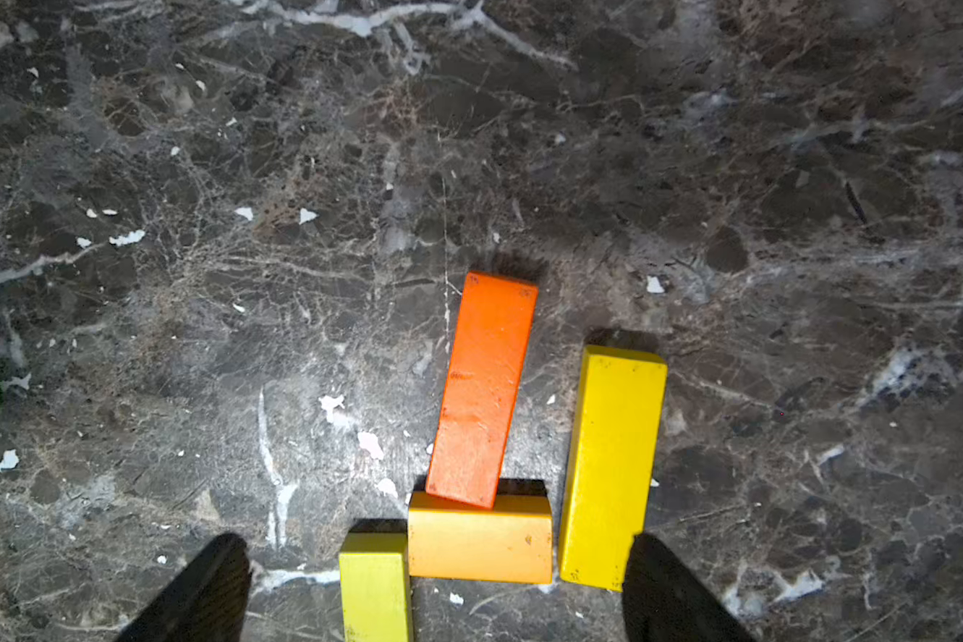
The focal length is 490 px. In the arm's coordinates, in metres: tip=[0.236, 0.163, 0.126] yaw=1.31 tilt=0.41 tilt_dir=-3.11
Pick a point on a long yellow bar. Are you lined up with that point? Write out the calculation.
Long yellow bar: pixel (378, 619)
Where the gripper would land: (466, 388)
Gap right in the image ≈ -0.038 m
Gap up in the image ≈ -0.098 m
Image right, in the arm's axes = (cos(yaw), sin(yaw)) = (cos(1.31), sin(1.31)) = (0.258, 0.966)
Image up, in the arm's axes = (-sin(yaw), cos(yaw)) = (-0.966, 0.258)
Move = gap right × image right + gap up × image up = -0.038 × (0.258, 0.966) + (-0.098) × (-0.966, 0.258) = (0.085, -0.062) m
New position = tip + move = (0.236, 0.163) + (0.085, -0.062) = (0.321, 0.101) m
Length of the move = √(0.085² + (-0.062)²) = 0.105 m
Lined up (within 0.02 m)? 0.105 ≥ 0.02, so no
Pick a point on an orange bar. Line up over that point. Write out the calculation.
Orange bar: pixel (484, 391)
Where the gripper would land: (466, 388)
Gap right in the image ≈ 0.007 m
Gap up in the image ≈ -0.001 m
Image right, in the arm's axes = (cos(yaw), sin(yaw)) = (cos(1.31), sin(1.31)) = (0.258, 0.966)
Image up, in the arm's axes = (-sin(yaw), cos(yaw)) = (-0.966, 0.258)
Move = gap right × image right + gap up × image up = 0.007 × (0.258, 0.966) + (-0.001) × (-0.966, 0.258) = (0.003, 0.007) m
New position = tip + move = (0.236, 0.163) + (0.003, 0.007) = (0.239, 0.170) m
Length of the move = √(0.003² + 0.007²) = 0.008 m
Lined up already (within 0.02 m)? 0.008 < 0.02, so yes
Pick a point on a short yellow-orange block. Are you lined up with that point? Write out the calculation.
Short yellow-orange block: pixel (480, 544)
Where the gripper would land: (466, 388)
Gap right in the image ≈ 0.006 m
Gap up in the image ≈ -0.062 m
Image right, in the arm's axes = (cos(yaw), sin(yaw)) = (cos(1.31), sin(1.31)) = (0.258, 0.966)
Image up, in the arm's axes = (-sin(yaw), cos(yaw)) = (-0.966, 0.258)
Move = gap right × image right + gap up × image up = 0.006 × (0.258, 0.966) + (-0.062) × (-0.966, 0.258) = (0.061, -0.010) m
New position = tip + move = (0.236, 0.163) + (0.061, -0.010) = (0.297, 0.153) m
Length of the move = √(0.061² + (-0.010)²) = 0.062 m
Lined up (within 0.02 m)? 0.062 ≥ 0.02, so no
